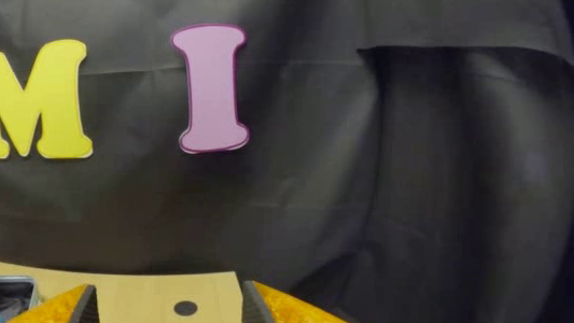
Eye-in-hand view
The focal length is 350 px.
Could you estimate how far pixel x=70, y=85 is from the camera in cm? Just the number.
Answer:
69.1
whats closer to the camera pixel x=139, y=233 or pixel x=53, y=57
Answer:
pixel x=53, y=57
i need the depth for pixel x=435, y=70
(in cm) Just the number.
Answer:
78.7
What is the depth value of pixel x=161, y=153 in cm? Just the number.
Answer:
79.0
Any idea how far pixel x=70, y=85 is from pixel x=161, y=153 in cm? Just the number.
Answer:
28.7
